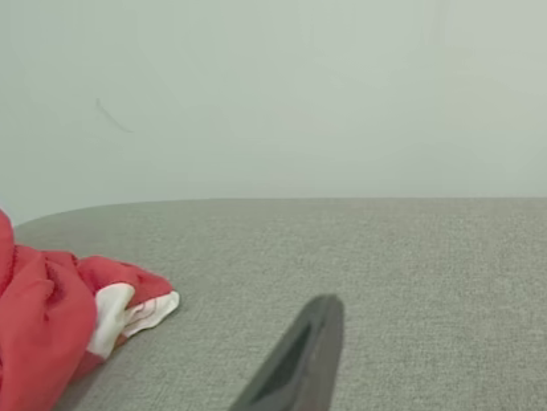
Can you tell me whether the spot at (386,352) or the spot at (298,273) is closer to the camera?

spot at (386,352)

Tell me the distance from the viewpoint to the spot at (464,96). I need it in metres. Digits only.

0.590

Let me check the distance from the spot at (212,133) to the spot at (462,175). I need it in metres. Digits only.

0.244

For the spot at (458,56) and the spot at (209,345), whose distance to the camera is larger?

spot at (458,56)

What's the z-distance of the spot at (212,133) from the camera? I need it in metres. Digits only.

0.677

